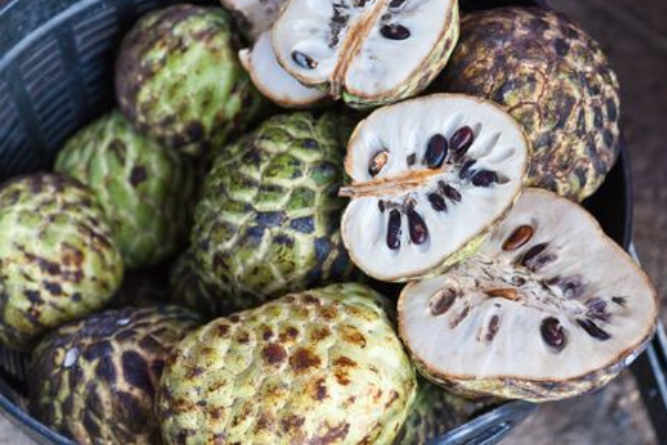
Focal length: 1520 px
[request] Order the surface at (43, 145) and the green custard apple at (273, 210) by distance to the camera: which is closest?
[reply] the green custard apple at (273, 210)
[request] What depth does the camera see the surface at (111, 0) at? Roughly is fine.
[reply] about 75 centimeters
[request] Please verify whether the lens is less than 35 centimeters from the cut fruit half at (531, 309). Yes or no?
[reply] no
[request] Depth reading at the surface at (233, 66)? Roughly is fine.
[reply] about 72 centimeters
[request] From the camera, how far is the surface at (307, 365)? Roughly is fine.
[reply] about 59 centimeters
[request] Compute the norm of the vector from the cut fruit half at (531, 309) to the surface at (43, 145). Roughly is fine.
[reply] about 28 centimeters
